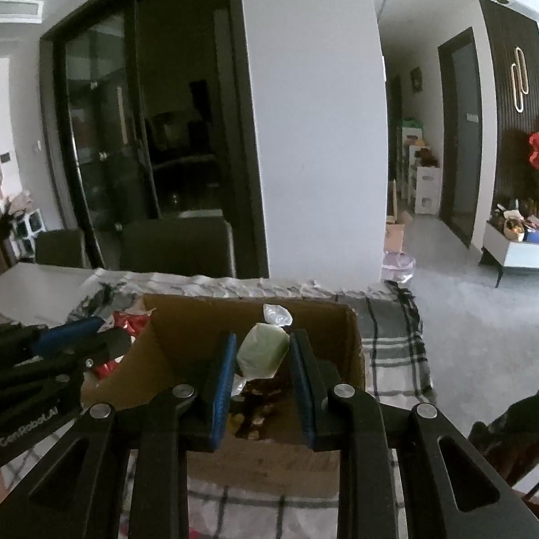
the green snack_width (cm) = 1.9
the green snack vs the cardboard box closest = green snack
